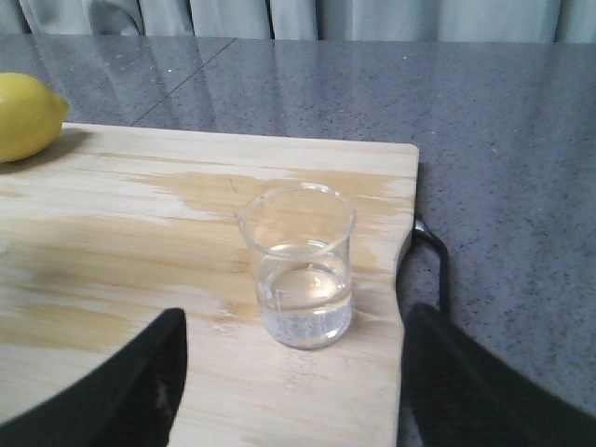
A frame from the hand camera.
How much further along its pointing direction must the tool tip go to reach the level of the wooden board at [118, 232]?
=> 0.165 m.
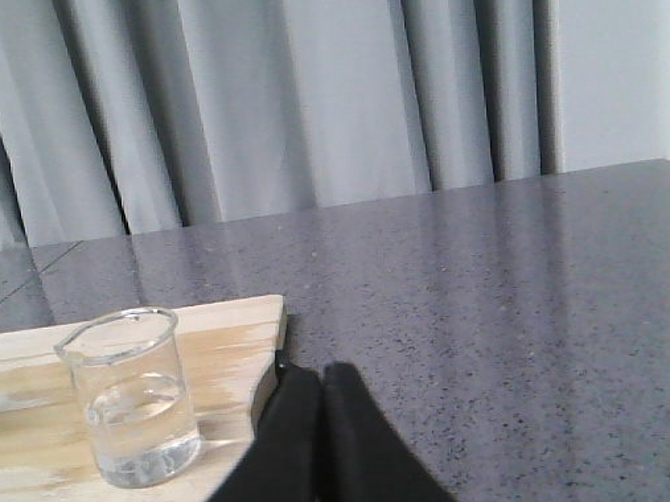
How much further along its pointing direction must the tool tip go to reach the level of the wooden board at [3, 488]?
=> 0.128 m.
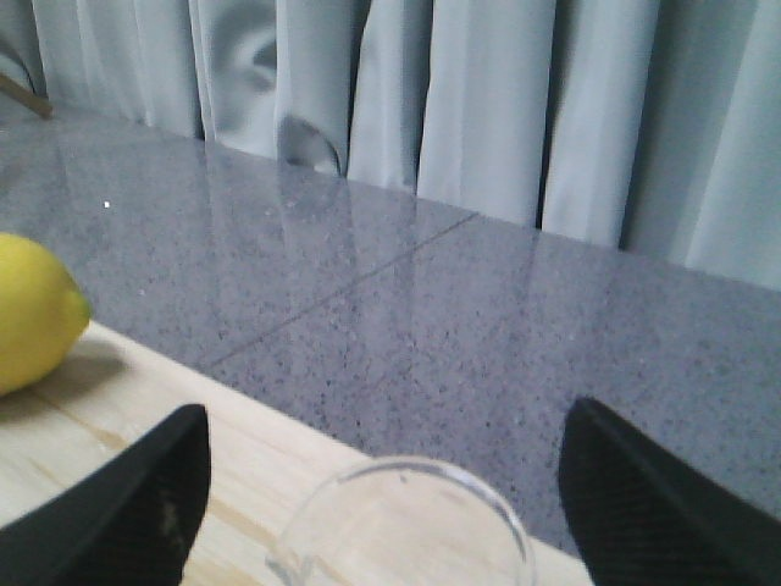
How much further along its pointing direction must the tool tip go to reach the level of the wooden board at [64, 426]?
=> 0.099 m.
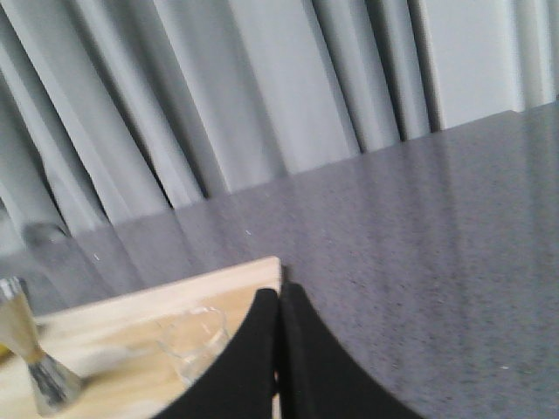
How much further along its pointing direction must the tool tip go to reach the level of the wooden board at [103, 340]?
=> 0.268 m.
